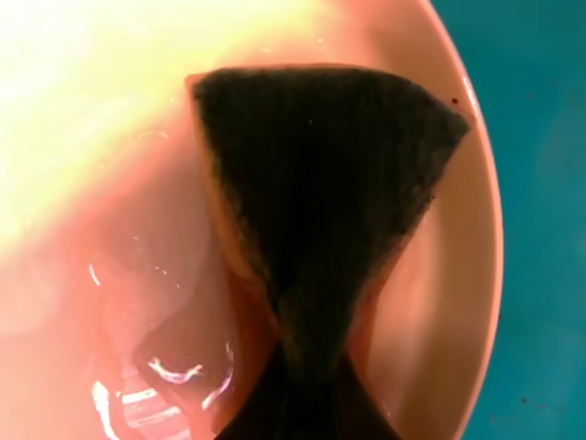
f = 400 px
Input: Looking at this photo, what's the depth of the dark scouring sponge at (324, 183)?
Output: 9 cm.
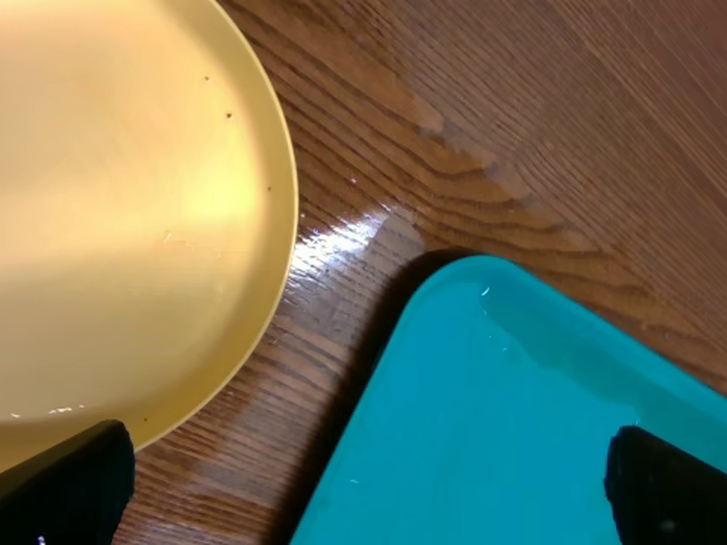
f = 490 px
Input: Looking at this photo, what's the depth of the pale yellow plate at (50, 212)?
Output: 18 cm.
